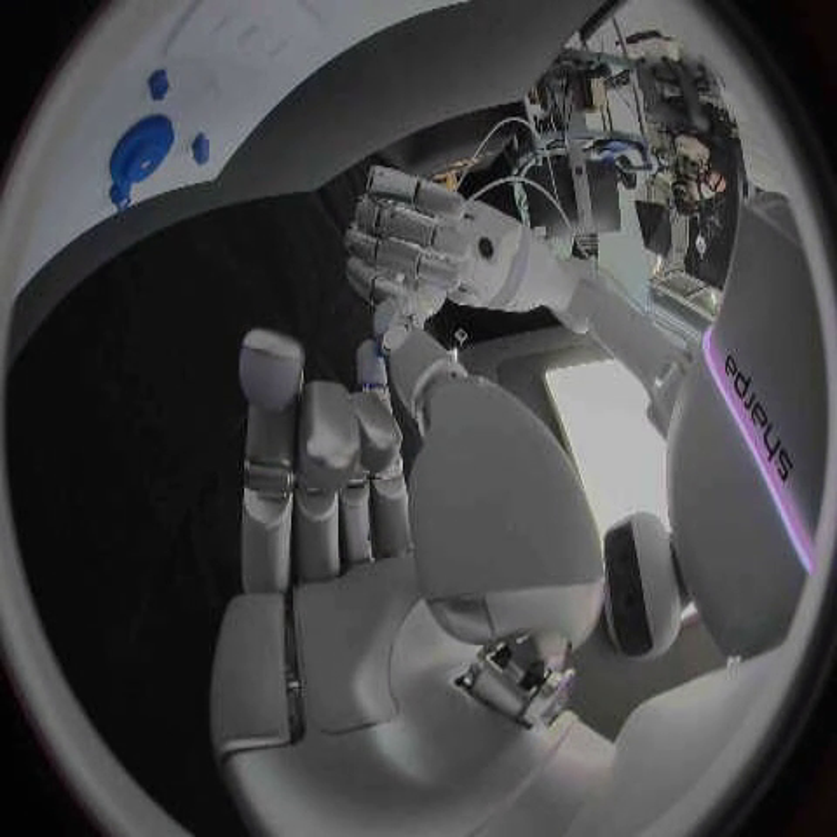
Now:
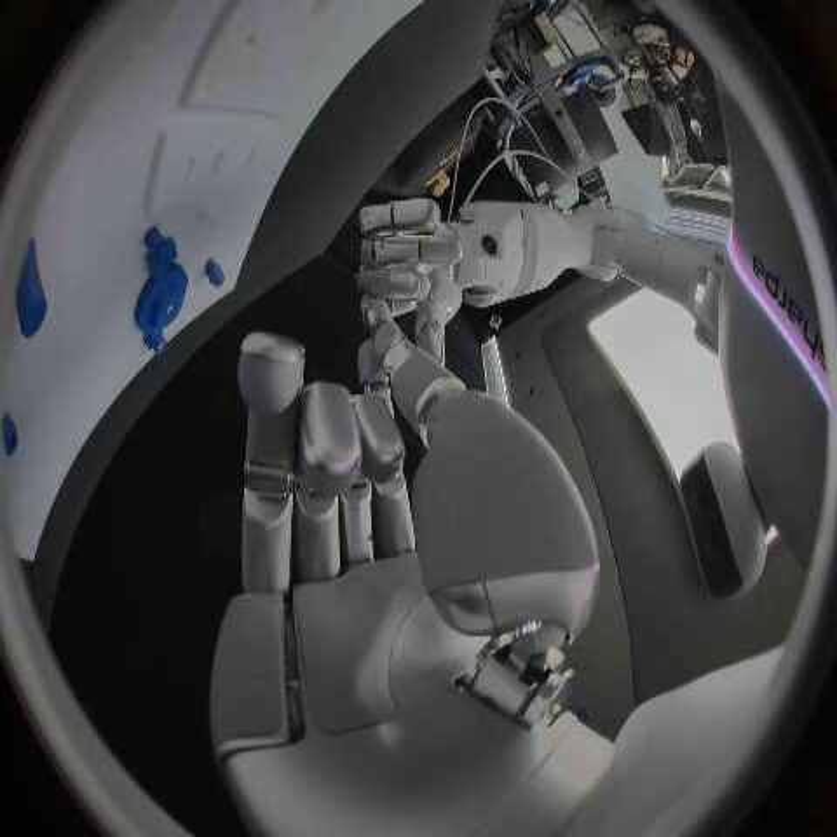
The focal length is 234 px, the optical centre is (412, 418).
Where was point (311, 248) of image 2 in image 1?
[303, 180]
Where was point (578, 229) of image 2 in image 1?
[565, 273]
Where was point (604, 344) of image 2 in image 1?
[555, 396]
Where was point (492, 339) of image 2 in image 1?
[452, 349]
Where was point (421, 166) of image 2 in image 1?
[435, 157]
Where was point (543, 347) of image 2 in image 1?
[497, 376]
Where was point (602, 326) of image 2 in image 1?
[556, 379]
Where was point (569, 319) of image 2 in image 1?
[528, 361]
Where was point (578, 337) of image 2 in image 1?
[533, 380]
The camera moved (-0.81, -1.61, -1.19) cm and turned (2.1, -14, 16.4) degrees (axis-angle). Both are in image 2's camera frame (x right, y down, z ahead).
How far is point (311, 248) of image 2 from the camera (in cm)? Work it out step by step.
In image 1: (303, 180)
Lens distortion: too large to triangulate
Depth by eye ≈ 51.7 cm
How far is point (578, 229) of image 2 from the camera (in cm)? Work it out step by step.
In image 1: (565, 273)
Lens distortion: too large to triangulate
Depth by eye ≈ 29.6 cm
